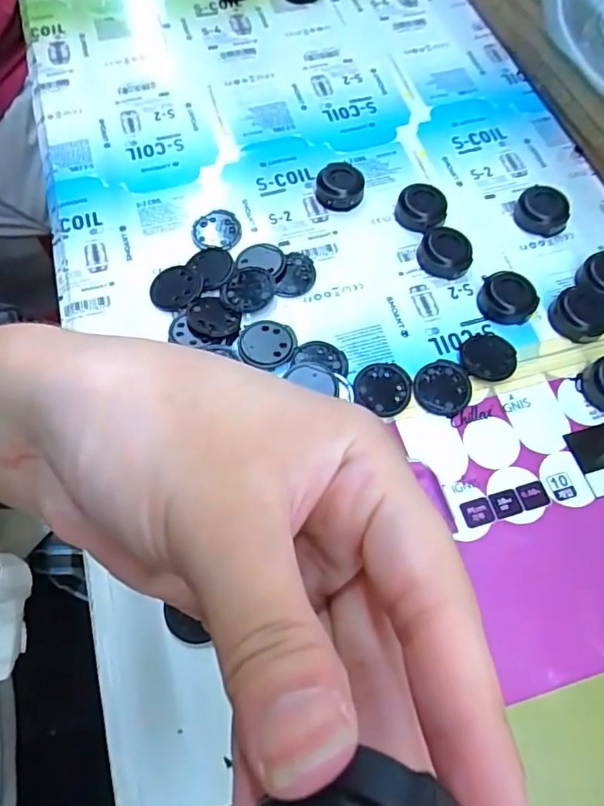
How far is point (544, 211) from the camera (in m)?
0.325
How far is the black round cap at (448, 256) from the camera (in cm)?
31.9
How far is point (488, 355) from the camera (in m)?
0.291
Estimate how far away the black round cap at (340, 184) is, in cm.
33.9
